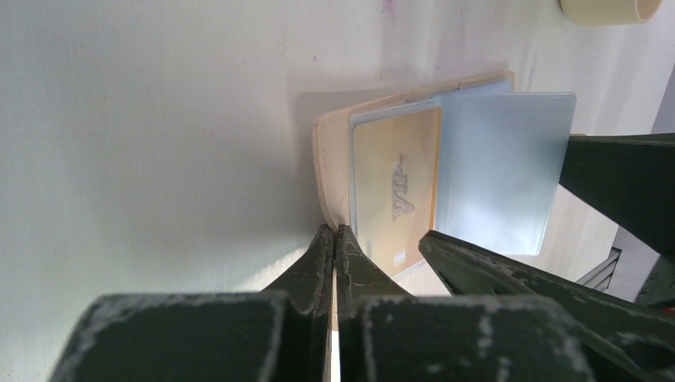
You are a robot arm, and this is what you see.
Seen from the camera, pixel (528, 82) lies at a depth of 23.6 centimetres.
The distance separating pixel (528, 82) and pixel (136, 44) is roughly 23.8 centimetres.
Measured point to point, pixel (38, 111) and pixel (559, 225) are 41.2 centimetres apart.
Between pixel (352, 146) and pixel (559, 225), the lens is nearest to pixel (352, 146).
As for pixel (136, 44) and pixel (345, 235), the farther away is pixel (345, 235).
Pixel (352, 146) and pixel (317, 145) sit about 1.7 centimetres from each other.
